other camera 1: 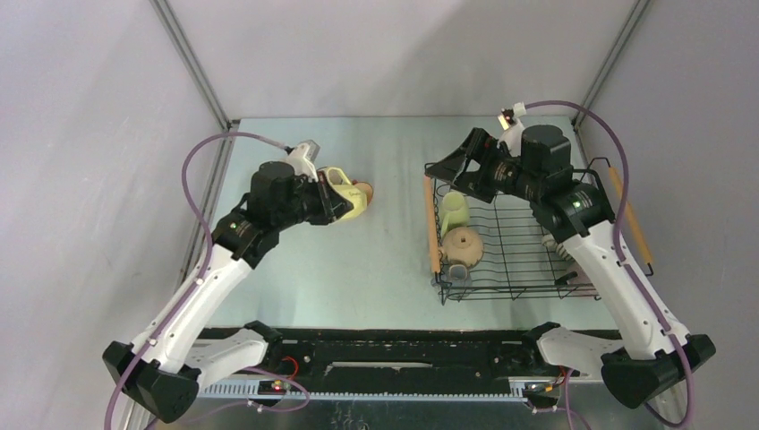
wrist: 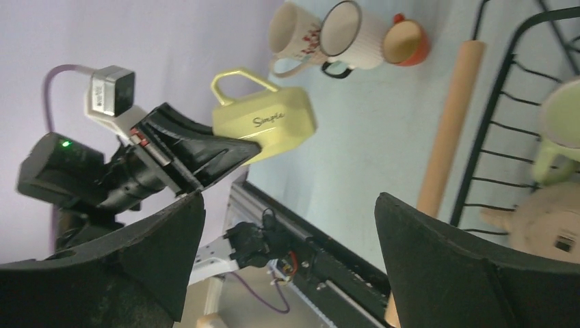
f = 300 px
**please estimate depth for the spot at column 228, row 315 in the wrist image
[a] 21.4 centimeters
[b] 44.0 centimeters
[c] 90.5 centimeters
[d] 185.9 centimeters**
c

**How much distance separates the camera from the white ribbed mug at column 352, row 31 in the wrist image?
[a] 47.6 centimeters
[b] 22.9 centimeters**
a

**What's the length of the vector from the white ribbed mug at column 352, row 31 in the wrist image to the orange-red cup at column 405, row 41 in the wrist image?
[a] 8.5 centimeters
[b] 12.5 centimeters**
a

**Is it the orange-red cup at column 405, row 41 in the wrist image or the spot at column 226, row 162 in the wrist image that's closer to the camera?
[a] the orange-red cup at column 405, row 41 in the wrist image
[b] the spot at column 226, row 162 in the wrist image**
b

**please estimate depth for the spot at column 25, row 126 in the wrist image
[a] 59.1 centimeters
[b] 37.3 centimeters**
a

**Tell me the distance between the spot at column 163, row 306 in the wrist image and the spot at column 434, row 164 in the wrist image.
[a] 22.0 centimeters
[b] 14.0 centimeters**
a

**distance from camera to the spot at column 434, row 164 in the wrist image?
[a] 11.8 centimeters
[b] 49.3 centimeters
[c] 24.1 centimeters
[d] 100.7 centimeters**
c

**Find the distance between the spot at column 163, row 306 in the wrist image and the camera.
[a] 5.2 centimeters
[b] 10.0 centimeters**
b

